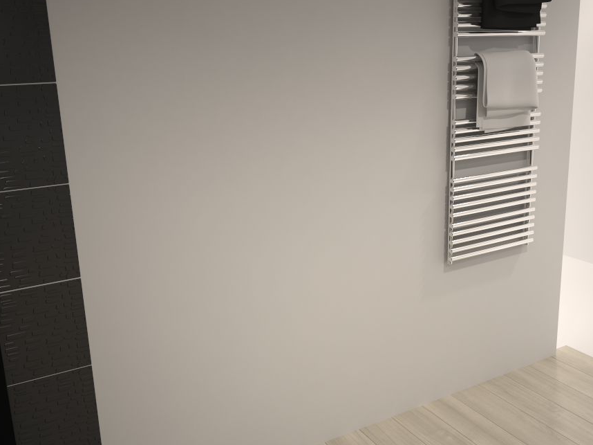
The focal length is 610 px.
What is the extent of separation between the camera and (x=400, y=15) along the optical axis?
215cm

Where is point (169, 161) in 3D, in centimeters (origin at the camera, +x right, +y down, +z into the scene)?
(-39, -18, 186)

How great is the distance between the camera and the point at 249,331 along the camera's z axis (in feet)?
6.97

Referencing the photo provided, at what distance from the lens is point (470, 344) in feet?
8.80

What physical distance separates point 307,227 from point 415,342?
0.75 metres

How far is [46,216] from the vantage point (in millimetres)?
1721

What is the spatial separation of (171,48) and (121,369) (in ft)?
3.26

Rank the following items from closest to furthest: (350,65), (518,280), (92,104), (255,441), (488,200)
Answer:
(92,104)
(350,65)
(255,441)
(488,200)
(518,280)

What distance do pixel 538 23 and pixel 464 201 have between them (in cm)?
75

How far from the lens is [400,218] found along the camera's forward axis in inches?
92.2

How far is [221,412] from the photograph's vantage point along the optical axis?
2141 mm

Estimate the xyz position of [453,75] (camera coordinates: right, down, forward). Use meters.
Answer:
(0.59, -0.56, 2.29)

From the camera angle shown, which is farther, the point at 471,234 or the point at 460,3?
the point at 471,234

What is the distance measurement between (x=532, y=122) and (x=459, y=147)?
1.32ft

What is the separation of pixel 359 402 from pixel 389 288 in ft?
1.54

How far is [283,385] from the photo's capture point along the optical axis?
224cm

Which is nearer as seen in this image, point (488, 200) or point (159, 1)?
point (159, 1)

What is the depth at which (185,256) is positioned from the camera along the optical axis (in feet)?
6.40

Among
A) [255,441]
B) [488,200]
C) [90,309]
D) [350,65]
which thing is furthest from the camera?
[488,200]

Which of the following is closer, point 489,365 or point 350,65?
point 350,65

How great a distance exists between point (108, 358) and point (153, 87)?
0.83 meters

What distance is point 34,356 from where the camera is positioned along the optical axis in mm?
1789

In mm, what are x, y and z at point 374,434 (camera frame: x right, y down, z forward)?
(309, 831, 2433)
